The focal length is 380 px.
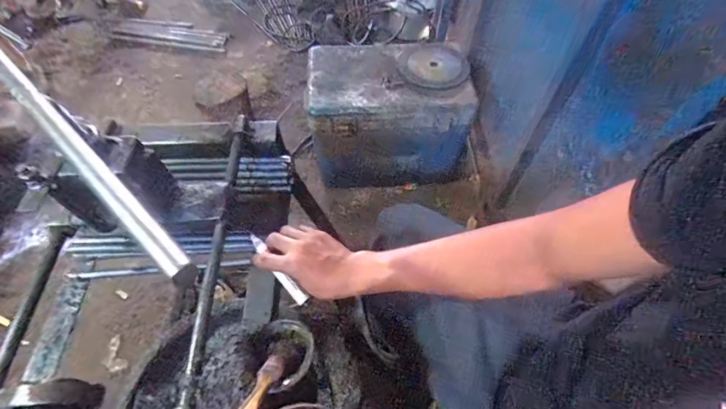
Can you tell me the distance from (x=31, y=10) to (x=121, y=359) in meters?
2.00

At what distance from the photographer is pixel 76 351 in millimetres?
1021

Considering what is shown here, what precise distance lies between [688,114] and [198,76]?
6.130 ft

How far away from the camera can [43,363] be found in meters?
0.49

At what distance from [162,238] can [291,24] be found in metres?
1.89

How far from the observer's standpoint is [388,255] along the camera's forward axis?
48.3cm

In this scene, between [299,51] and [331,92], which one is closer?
[331,92]

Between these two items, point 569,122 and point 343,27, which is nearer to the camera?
point 569,122

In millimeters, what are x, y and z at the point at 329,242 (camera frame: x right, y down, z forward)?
(-44, 51, 507)

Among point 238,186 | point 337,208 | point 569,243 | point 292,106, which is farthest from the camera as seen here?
point 292,106

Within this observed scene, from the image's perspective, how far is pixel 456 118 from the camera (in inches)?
42.16

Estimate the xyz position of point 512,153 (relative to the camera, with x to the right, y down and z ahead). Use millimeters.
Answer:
(462, -158, 1173)

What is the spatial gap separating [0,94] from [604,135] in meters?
2.41

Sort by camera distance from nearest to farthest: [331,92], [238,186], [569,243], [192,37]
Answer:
[569,243] < [238,186] < [331,92] < [192,37]

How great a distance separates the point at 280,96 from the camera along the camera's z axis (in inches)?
63.67

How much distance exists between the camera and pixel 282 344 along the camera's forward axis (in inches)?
18.08

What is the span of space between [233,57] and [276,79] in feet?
1.14

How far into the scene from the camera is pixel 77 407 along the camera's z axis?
349mm

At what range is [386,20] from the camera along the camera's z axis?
5.952ft

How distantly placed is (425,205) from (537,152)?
47.9 centimetres

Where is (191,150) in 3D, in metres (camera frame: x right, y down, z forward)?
(-0.261, -0.083, 0.578)

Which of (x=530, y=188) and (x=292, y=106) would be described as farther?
(x=292, y=106)

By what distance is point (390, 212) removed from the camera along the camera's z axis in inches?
56.05
